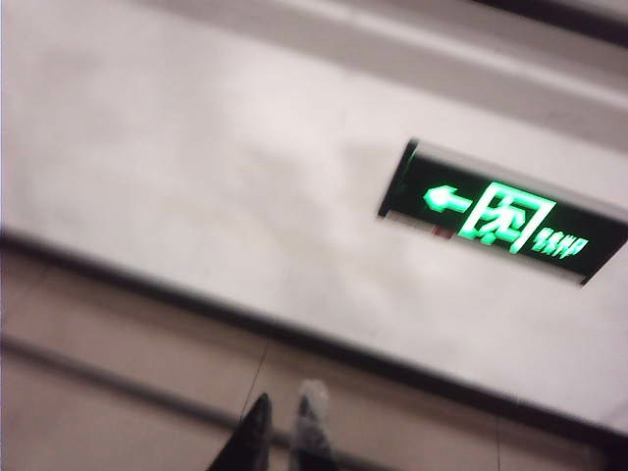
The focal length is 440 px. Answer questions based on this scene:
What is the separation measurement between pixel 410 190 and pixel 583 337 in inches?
19.29

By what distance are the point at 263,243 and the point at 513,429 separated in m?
0.804

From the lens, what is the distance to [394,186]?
75.7 cm

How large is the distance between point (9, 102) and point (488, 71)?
837 mm

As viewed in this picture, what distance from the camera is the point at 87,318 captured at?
3.665ft

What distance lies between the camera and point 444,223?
78.1 cm

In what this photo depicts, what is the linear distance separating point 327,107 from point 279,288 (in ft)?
1.541

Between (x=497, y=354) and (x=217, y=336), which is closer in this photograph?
(x=497, y=354)

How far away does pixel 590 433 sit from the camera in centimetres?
111.0

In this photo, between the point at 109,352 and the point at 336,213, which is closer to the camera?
the point at 336,213

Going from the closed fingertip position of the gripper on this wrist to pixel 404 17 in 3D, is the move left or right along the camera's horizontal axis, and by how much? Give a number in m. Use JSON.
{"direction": "right", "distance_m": 0.120}

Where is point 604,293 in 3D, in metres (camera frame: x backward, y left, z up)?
(-0.810, -0.516, -0.108)

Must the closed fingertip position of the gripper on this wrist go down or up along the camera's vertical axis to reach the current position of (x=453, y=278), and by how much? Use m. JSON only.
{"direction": "down", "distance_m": 0.049}

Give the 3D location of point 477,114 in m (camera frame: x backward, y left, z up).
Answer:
(-0.647, -0.228, 0.173)

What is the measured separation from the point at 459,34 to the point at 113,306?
1011 millimetres

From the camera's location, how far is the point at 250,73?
683mm

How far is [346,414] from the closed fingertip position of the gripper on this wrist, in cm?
106.1

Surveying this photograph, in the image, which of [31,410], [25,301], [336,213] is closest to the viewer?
[336,213]

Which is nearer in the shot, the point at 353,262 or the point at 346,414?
the point at 353,262

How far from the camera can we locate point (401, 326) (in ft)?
3.305

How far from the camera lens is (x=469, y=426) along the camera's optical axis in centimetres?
112.1

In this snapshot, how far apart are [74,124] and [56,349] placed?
54.8cm

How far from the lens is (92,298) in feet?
3.782

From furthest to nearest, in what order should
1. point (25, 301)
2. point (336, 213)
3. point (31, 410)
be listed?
point (25, 301) → point (31, 410) → point (336, 213)

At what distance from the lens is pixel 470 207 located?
0.746 m

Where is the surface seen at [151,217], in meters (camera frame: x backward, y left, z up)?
(-0.957, 0.360, 0.036)

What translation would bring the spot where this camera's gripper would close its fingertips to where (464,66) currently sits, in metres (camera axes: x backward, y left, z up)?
(-0.513, -0.206, 0.265)
